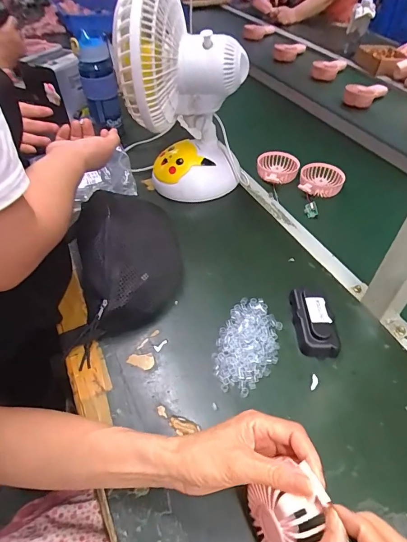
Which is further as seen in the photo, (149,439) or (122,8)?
(122,8)

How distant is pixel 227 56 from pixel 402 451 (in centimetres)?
56.2

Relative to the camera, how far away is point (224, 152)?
2.321 ft

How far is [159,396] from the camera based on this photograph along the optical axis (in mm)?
427

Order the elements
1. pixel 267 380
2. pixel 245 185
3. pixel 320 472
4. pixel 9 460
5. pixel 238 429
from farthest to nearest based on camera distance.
1. pixel 245 185
2. pixel 267 380
3. pixel 9 460
4. pixel 238 429
5. pixel 320 472

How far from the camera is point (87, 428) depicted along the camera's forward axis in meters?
0.35

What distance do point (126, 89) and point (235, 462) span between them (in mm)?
503

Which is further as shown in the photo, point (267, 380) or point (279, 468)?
point (267, 380)

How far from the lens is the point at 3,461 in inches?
13.46

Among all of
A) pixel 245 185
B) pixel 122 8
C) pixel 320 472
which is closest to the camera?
pixel 320 472

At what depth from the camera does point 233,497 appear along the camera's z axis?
35.0 centimetres

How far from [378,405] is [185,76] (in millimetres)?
527

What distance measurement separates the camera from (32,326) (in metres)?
0.47

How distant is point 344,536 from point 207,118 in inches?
23.82

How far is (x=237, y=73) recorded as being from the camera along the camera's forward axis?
55.5cm

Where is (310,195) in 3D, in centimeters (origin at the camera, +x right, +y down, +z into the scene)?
(22.1, -15.7, 74.0)

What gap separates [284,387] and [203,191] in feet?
1.28

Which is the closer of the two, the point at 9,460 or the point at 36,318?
the point at 9,460

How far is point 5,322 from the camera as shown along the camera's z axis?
450mm

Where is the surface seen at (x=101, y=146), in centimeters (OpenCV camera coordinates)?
(-14.3, -17.5, 50.4)

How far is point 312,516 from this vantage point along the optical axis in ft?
0.87

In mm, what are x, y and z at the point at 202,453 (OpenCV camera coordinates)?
(-1, 153, 300)

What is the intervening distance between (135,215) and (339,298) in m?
0.33
